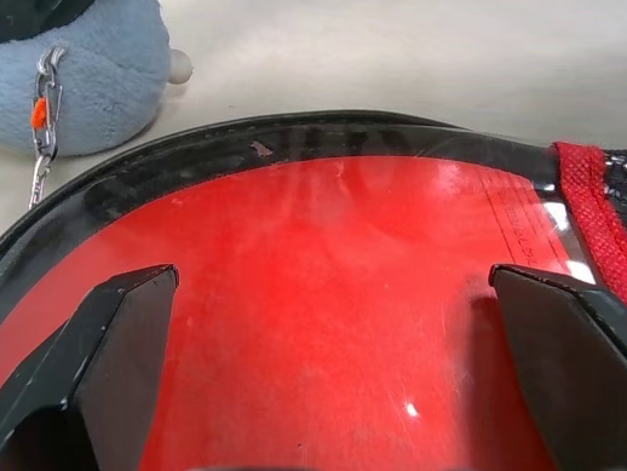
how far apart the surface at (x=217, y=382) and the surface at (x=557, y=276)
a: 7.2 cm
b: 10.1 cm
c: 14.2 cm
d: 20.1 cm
a: 7.2 cm

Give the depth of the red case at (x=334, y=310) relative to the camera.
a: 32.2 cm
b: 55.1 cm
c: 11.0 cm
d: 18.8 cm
c: 11.0 cm

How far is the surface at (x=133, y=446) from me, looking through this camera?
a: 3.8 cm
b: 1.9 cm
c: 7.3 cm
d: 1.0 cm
c: 7.3 cm

